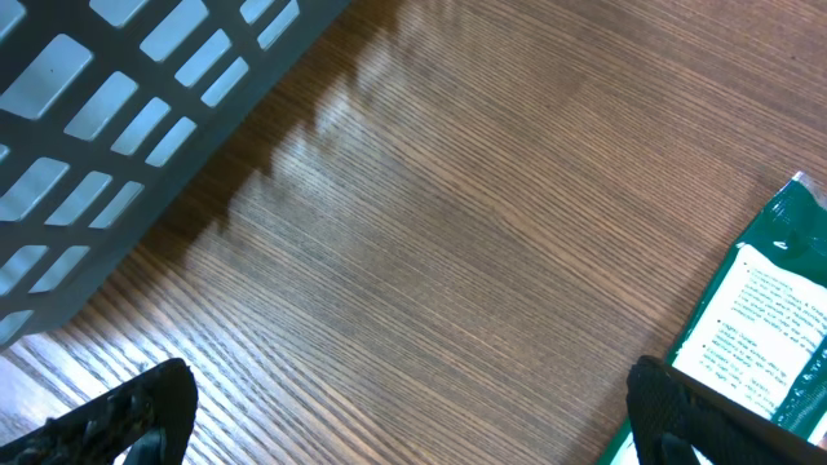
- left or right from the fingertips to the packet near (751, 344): right
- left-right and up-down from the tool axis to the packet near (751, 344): right 6.5 in; down 2.6 in
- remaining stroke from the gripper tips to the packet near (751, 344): 3.5 in
